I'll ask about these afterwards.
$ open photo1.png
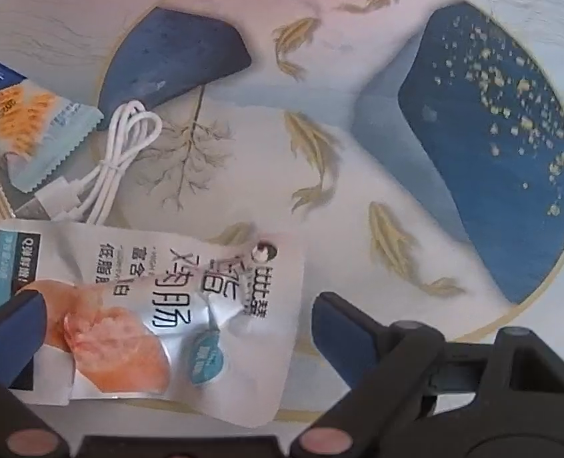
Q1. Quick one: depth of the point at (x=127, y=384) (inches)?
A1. approximately 6.0 inches

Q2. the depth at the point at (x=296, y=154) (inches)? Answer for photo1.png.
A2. approximately 8.2 inches

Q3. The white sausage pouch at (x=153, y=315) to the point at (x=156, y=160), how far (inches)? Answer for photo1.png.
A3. approximately 3.0 inches

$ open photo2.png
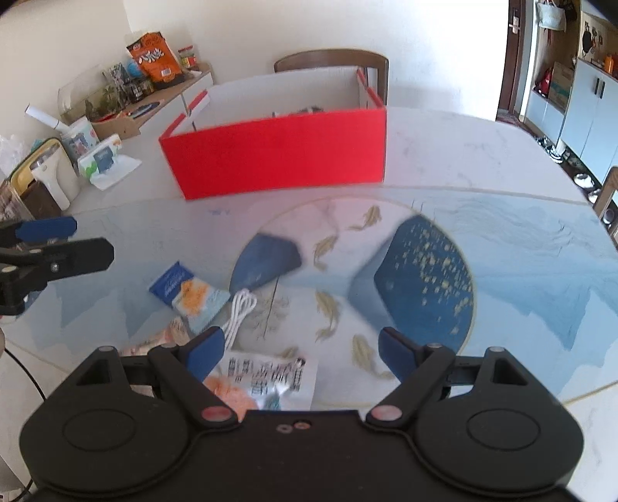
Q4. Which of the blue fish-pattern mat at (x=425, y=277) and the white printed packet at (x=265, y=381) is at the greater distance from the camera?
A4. the blue fish-pattern mat

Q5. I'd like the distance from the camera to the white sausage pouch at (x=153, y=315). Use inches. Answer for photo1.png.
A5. approximately 6.1 inches

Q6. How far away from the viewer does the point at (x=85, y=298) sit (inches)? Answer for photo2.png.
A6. approximately 11.8 inches

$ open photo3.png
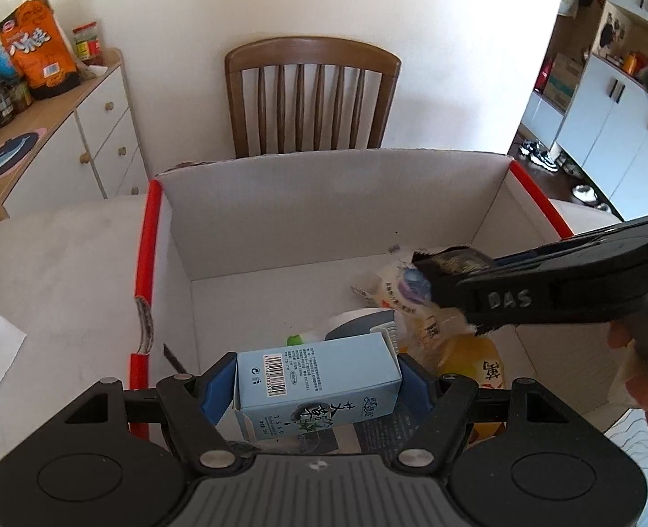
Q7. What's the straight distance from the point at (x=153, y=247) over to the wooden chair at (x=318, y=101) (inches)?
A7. approximately 33.2 inches

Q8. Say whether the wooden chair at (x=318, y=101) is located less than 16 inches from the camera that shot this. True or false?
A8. false

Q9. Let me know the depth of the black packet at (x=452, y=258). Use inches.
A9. approximately 8.0 inches

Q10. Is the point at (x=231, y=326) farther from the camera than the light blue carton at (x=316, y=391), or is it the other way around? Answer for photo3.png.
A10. the point at (x=231, y=326)

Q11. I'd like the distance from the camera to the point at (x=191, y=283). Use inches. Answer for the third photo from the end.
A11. approximately 6.3 inches

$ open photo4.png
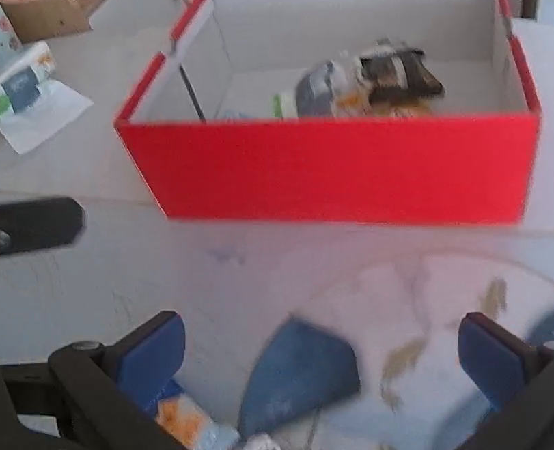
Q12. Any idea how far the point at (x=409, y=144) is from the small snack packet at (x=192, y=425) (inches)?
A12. approximately 8.4 inches

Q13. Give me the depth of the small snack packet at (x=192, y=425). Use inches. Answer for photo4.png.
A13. approximately 11.4 inches

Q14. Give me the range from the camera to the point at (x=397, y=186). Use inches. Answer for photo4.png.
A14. approximately 12.8 inches

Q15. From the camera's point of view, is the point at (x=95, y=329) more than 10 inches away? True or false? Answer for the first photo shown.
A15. false

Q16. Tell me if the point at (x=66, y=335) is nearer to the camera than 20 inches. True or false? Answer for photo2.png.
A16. true

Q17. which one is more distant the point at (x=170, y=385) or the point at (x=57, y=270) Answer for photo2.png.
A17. the point at (x=57, y=270)

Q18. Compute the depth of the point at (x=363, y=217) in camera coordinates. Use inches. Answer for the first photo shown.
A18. approximately 7.8 inches

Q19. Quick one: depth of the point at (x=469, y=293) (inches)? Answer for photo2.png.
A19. approximately 9.6 inches

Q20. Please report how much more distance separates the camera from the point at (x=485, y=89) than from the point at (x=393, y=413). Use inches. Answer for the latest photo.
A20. approximately 5.8 inches

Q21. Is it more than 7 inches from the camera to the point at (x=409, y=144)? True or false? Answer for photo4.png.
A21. true

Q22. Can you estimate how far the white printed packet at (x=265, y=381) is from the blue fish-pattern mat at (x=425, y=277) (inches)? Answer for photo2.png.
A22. approximately 6.9 inches

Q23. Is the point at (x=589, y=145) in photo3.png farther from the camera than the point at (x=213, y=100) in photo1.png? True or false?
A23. true

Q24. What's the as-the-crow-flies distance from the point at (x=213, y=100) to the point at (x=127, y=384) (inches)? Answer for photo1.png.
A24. approximately 5.2 inches

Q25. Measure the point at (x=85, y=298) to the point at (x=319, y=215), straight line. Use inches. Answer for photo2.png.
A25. approximately 12.8 inches

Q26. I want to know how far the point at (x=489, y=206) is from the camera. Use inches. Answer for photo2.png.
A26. approximately 12.4 inches

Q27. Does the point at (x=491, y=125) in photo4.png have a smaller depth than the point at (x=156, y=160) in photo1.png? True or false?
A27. false

